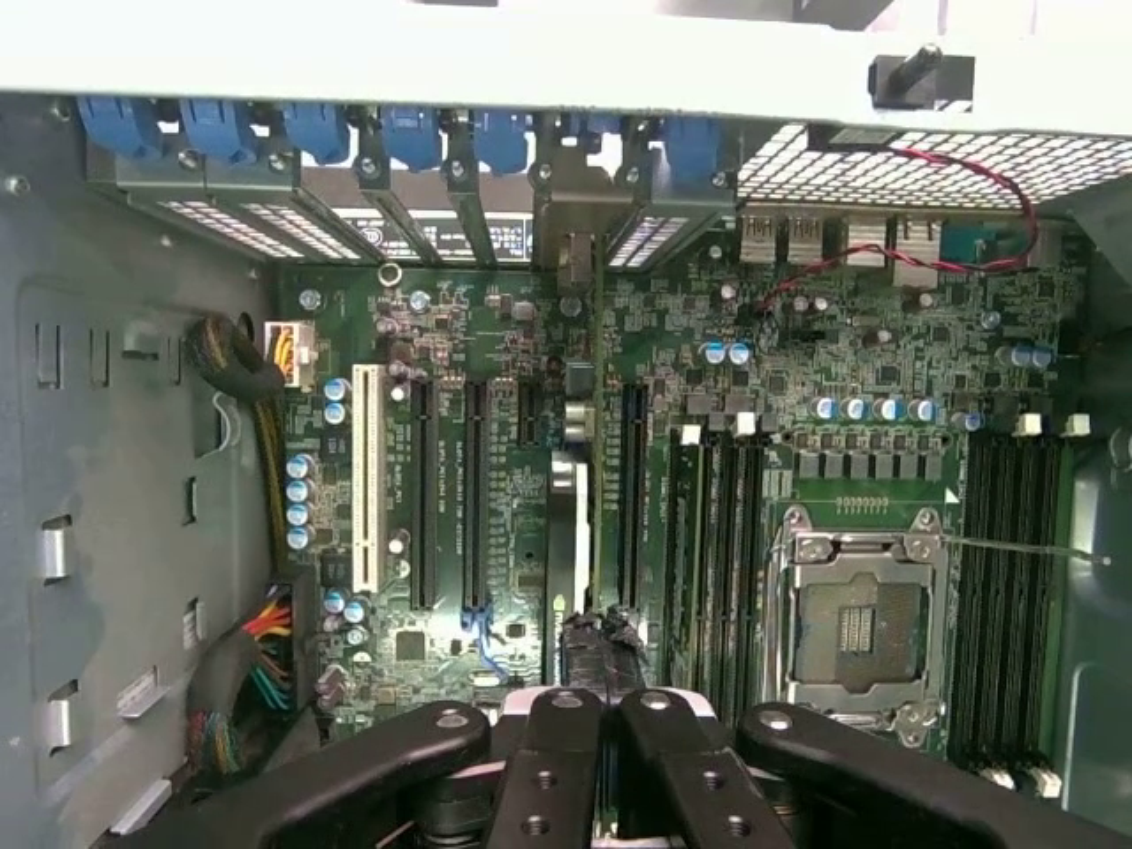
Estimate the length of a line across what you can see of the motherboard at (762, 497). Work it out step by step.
Real size ≈ 30.7 cm
Opposite edges: (288, 489), (1056, 502)
Size in the image = √((1056 − 288)² + (502 − 489)²) = 768 px
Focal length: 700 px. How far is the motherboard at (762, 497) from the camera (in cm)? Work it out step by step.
Distance from the camera = focal length × real size ÷ size in the image = 700 × 30.7 ÷ 768 = 28.0 cm
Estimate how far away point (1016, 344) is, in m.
0.282
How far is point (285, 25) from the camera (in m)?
0.116
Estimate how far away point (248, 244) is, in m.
0.226
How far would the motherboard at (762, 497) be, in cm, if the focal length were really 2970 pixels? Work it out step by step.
Distance from the camera = focal length × real size ÷ size in the image = 2970 × 30.7 ÷ 768 = 118.7 cm
